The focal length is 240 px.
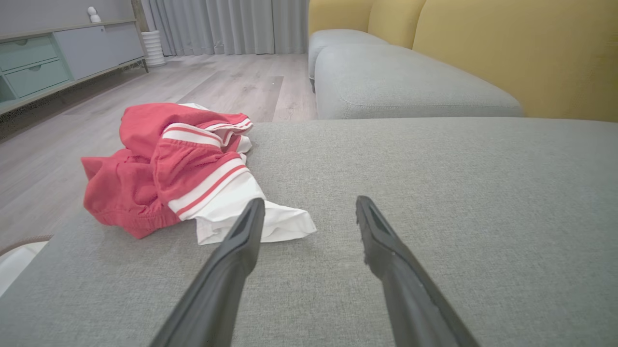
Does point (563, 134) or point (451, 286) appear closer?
point (451, 286)

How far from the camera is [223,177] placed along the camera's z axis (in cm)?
21.7

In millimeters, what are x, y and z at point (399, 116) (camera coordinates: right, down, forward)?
(246, -183, 641)

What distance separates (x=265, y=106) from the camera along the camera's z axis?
161.7cm

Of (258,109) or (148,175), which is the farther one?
(258,109)

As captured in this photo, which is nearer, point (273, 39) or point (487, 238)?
point (487, 238)

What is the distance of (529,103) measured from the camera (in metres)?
0.685

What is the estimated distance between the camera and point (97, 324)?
164 mm

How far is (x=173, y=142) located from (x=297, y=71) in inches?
100.74

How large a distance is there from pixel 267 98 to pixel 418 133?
1567 millimetres

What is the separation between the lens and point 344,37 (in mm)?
1891

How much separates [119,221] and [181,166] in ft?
0.261

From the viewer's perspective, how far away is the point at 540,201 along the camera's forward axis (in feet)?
0.789

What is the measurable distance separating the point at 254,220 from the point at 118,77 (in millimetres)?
3256

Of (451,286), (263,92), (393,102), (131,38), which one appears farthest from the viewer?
(131,38)

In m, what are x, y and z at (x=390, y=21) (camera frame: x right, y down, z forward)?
(0.635, -1.262, 1.790)

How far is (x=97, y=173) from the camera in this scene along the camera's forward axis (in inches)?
7.57

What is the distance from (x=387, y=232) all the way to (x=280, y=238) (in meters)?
0.142

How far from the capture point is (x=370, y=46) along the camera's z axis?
1.302 metres

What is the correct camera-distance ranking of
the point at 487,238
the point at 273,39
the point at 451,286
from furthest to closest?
the point at 273,39
the point at 487,238
the point at 451,286

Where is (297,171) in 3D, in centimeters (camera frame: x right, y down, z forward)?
(-1.5, -1.6, 29.5)

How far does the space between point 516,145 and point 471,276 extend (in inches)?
10.49

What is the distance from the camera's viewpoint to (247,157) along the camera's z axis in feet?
1.082
